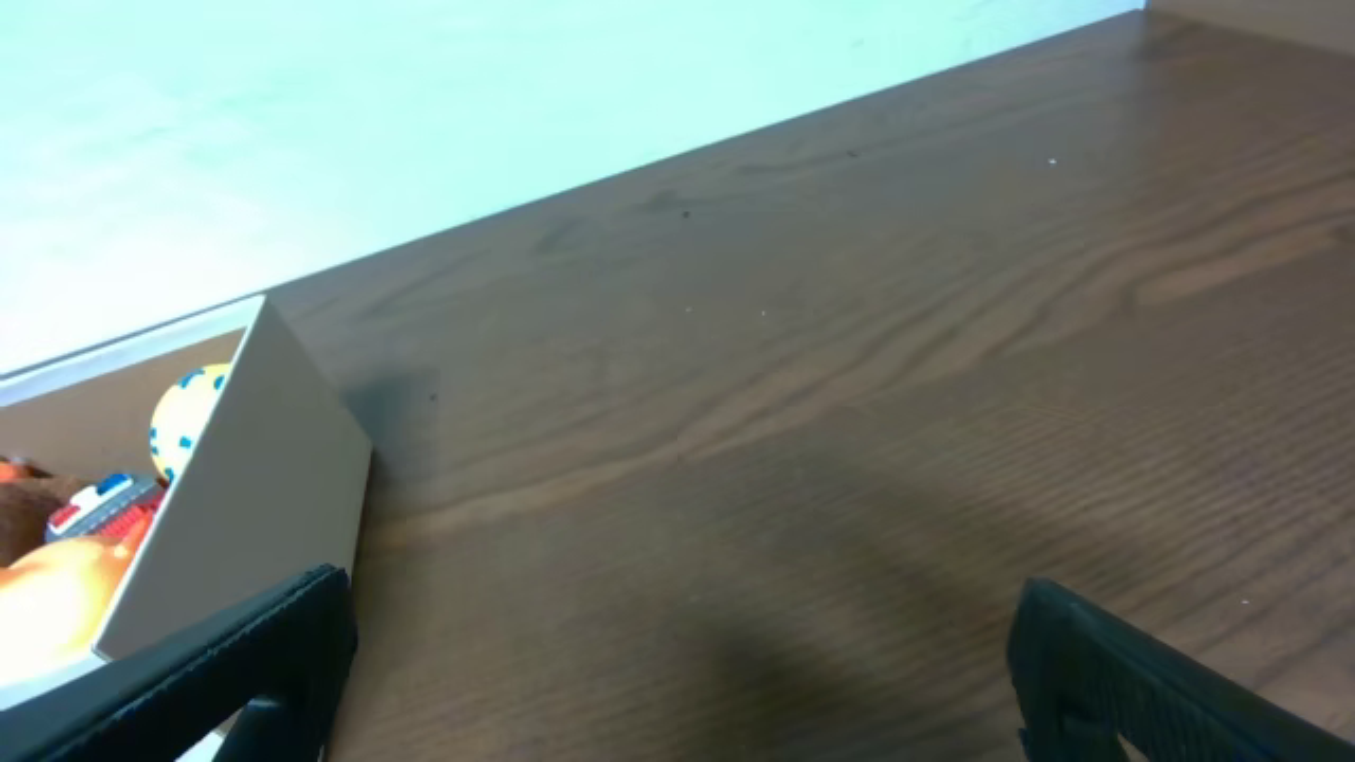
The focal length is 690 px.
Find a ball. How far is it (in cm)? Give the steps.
Position in the image: (185, 405)
Endpoints: (156, 467), (203, 367)
Size in the image = √((203 - 156)² + (467 - 367)²) = 110 px
Actual size ≈ 4.5 cm
Distance = focal length · actual size / size in the image = 690 · 4.5 / 110 = 28.2 cm
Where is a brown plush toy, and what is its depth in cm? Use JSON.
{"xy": [34, 494], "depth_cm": 30.8}
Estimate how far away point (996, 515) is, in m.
0.255
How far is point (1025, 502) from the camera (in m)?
0.257
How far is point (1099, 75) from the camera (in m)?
0.510
